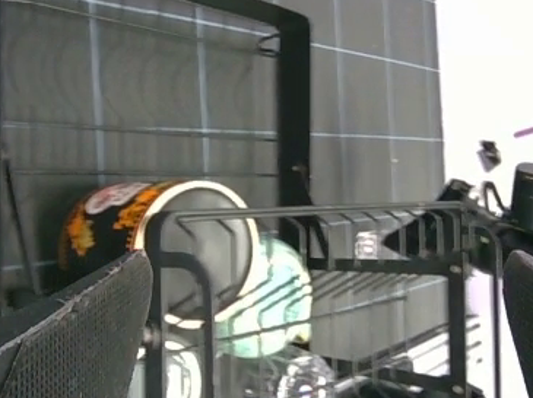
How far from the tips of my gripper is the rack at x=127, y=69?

16.5 inches

